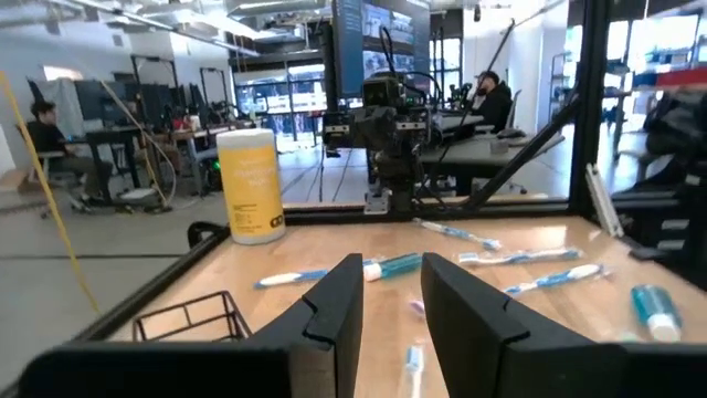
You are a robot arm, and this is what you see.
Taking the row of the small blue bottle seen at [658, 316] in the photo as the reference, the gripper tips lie above it.
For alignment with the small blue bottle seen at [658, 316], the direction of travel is right.
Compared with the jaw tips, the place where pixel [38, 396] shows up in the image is lower.
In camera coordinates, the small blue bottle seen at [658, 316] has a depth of 36.2 centimetres.
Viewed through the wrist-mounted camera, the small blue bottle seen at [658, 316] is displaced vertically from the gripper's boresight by 17.8 centimetres down.
